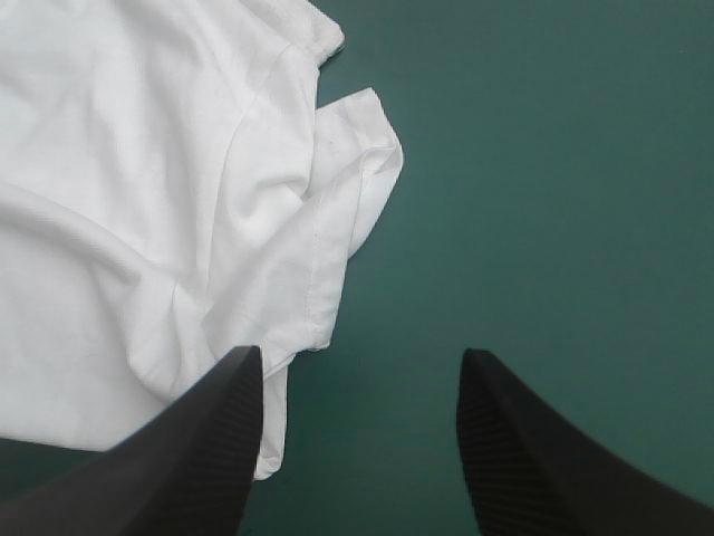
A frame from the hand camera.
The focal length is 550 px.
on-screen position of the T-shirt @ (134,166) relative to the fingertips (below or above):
above
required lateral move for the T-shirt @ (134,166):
left
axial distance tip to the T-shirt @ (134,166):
18.4 cm
